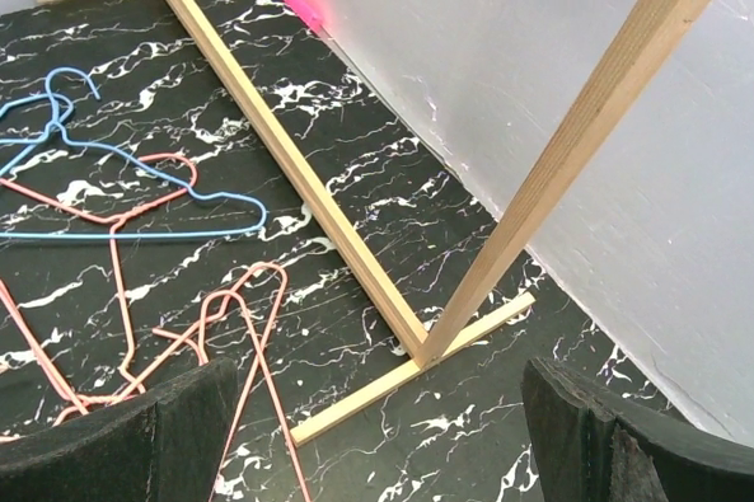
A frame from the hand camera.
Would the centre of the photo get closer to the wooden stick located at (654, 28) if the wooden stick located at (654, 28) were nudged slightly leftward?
yes
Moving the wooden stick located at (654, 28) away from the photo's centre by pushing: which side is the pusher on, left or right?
left
